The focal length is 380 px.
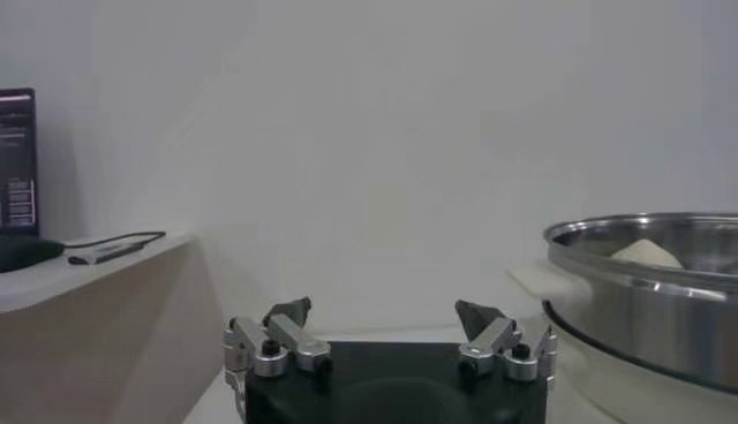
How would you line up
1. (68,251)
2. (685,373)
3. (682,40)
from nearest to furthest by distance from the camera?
(685,373) < (68,251) < (682,40)

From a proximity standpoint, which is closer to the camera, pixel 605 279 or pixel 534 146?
pixel 605 279

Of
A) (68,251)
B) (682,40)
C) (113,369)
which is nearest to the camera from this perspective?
(68,251)

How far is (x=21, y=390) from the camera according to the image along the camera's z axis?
0.73 m

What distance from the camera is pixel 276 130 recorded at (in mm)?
670

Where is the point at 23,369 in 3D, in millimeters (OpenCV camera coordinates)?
(-674, 302, 730)

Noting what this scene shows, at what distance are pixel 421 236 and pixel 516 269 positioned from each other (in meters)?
0.32

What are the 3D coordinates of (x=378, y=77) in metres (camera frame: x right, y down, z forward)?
(0.014, -0.235, 0.656)

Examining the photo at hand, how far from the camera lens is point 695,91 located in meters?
0.63

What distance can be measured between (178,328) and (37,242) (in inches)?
11.69

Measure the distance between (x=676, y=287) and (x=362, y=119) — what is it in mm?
515

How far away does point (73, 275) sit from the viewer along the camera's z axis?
1.374 feet

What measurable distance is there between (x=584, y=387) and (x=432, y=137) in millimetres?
447

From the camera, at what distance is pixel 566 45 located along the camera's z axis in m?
0.64

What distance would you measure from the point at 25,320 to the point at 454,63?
3.049 ft

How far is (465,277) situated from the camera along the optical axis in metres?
0.69

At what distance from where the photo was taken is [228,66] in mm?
662

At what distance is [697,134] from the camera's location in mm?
633

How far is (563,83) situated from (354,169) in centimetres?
38.8

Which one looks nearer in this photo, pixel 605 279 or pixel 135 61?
pixel 605 279

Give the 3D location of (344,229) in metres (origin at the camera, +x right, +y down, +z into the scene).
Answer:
(-0.048, 0.029, 0.684)

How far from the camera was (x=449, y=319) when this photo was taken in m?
0.69
